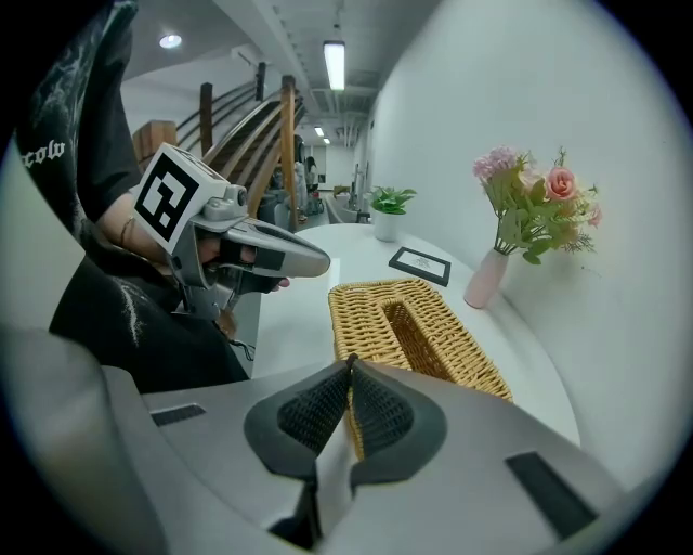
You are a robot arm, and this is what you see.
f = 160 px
- Guess how far the surface at 341,192 is from the lens. No need to be exact. Tell me briefly.
- 4530 millimeters, roughly.
- What distance separates the surface at 331,220 from the camera? No need to be exact. Tell me briefly.
- Roughly 1093 millimeters.
- From where this photo was taken, how far away is the surface at 469,358? No need to be exact. Answer in a sentence.
- The camera is 122 millimeters from the surface at 469,358.
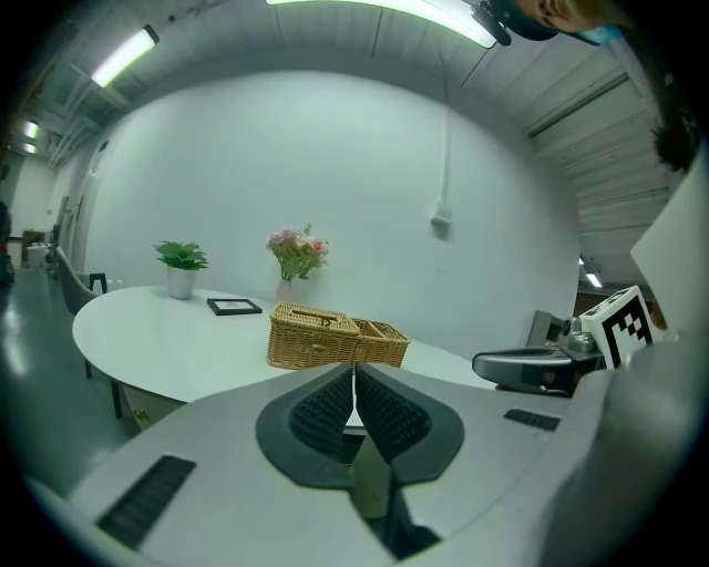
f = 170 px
- Guess how far the surface at 352,279 is from the lens. No need to be exact. Tell me briefly.
- 731 millimeters, roughly.
- What distance separates the surface at 383,275 from the camera? No need to be exact. Tell me briefly.
- Roughly 746 millimeters.
- From where this photo was taken, how far away is the surface at 314,217? No need to be exact. Answer in a sentence.
- The camera is 694 millimeters from the surface at 314,217.
